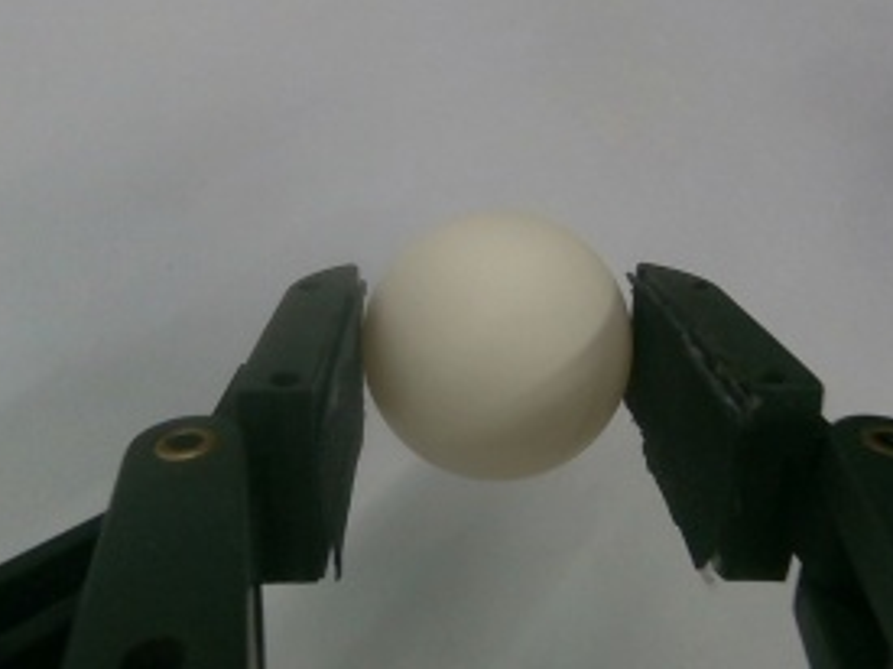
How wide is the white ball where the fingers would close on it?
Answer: 3.5cm
